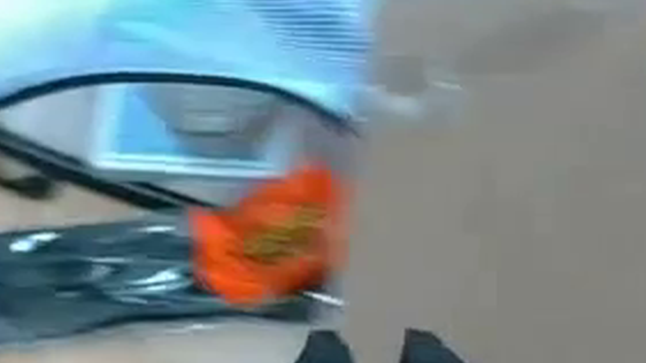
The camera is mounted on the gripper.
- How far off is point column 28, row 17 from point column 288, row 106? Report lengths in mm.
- about 151 mm
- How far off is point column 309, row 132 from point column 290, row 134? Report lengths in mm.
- about 9 mm
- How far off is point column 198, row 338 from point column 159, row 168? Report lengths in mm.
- about 88 mm
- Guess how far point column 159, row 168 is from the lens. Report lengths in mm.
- about 371 mm
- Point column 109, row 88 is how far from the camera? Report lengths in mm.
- about 389 mm
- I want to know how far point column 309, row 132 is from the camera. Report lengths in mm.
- about 371 mm
